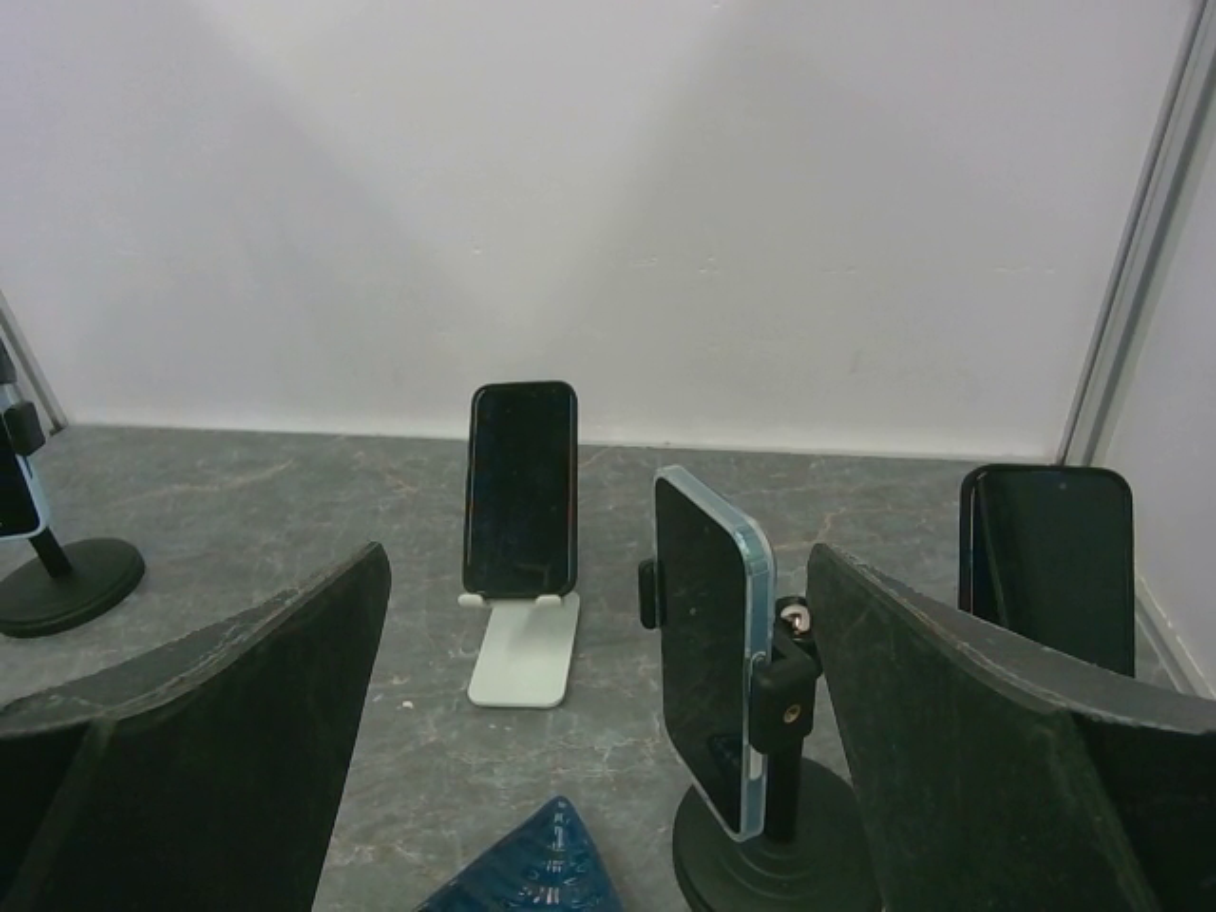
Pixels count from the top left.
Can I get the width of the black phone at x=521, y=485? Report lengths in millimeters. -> Roughly 76 millimeters.
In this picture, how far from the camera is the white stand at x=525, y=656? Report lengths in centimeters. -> 52.5 centimeters.
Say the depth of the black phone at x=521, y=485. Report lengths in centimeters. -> Estimated at 50.1 centimeters.
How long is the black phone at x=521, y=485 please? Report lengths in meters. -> That's around 0.146 meters.
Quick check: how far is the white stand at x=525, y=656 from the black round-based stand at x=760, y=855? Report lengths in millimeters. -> Around 209 millimeters, point to point.
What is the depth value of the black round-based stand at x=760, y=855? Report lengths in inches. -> Roughly 15.0 inches from the viewpoint.
